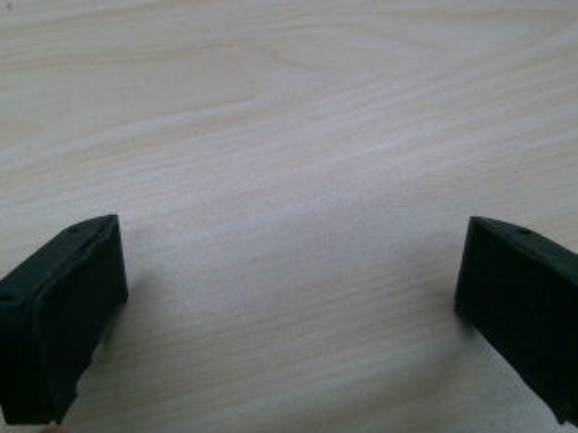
Input: the point at 528,340 further than 2 in from cam
(Y/N)
Output: Y
Input: What distance is there between the point at 29,394 and the point at 333,262?
Output: 2.9 in
Input: What's farther from the viewpoint: the point at 333,262 or the point at 439,116?
Output: the point at 439,116
Input: how far away is the point at 557,31 from the point at 528,340
Output: 5.3 in
Input: Camera-to-point at 438,58 range?
Output: 5.8 in
Input: I want to know how far the point at 64,386 is from the point at 438,58.
Output: 5.9 in
